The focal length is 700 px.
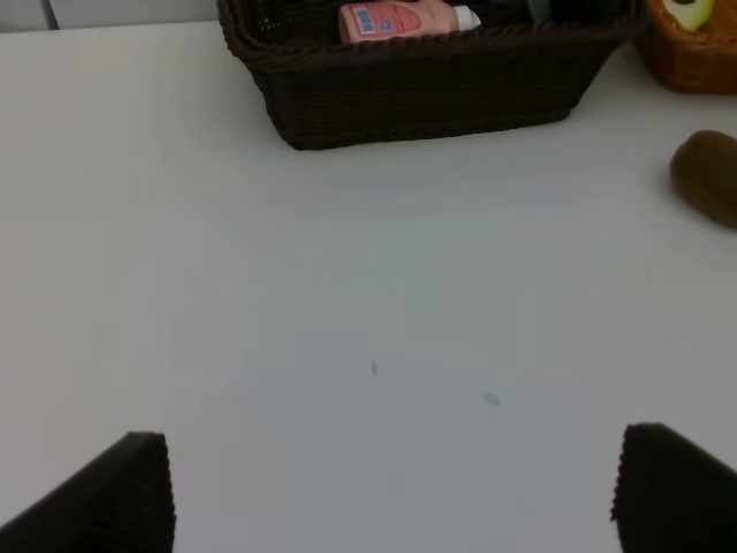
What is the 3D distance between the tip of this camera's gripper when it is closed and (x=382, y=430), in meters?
0.283

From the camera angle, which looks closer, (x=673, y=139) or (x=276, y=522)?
(x=276, y=522)

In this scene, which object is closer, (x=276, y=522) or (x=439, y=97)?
(x=276, y=522)

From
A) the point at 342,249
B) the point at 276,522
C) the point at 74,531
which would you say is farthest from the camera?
the point at 342,249

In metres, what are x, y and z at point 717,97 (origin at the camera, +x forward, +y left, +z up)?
(0.607, -0.295, 0.158)

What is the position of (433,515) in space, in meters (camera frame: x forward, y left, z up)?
(0.371, -0.031, -0.124)

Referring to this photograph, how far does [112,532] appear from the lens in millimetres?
99

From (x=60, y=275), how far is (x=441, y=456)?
27.2cm

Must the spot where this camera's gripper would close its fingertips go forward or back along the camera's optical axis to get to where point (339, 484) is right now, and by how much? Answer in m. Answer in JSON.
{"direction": "forward", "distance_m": 0.257}

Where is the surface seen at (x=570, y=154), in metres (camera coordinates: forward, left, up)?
(0.556, -0.155, 0.100)

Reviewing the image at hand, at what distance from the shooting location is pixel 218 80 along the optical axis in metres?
0.592

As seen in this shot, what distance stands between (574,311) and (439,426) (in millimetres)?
127

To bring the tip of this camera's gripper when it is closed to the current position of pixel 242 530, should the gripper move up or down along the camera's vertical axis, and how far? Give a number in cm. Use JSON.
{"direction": "down", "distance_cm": 9.9}

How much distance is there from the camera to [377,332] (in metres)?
0.445

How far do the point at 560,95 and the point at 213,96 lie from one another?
278mm

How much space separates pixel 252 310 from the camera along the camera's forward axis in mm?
451

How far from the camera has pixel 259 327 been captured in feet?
1.453

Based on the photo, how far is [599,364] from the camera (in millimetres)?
434

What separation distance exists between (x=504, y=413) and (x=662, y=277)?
0.528 feet

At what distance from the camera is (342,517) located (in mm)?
370

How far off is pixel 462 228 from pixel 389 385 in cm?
14.1

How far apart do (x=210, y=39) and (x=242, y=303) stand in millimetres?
292

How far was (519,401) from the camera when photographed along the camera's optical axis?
416mm

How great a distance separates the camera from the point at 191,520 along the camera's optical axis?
36.7 cm

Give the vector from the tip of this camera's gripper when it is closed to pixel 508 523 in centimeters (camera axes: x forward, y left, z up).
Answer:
(24.6, -6.7, -9.7)

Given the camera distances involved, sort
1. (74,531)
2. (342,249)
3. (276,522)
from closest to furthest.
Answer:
(74,531) < (276,522) < (342,249)

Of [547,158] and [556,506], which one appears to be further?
[547,158]
